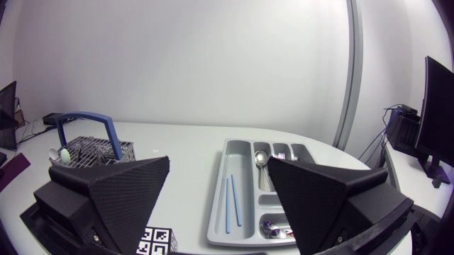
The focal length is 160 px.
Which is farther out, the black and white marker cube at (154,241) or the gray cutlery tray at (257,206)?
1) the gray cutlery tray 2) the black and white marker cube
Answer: 1) the gray cutlery tray
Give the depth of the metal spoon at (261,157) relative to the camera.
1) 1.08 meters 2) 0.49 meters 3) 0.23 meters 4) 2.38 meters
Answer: 2) 0.49 meters
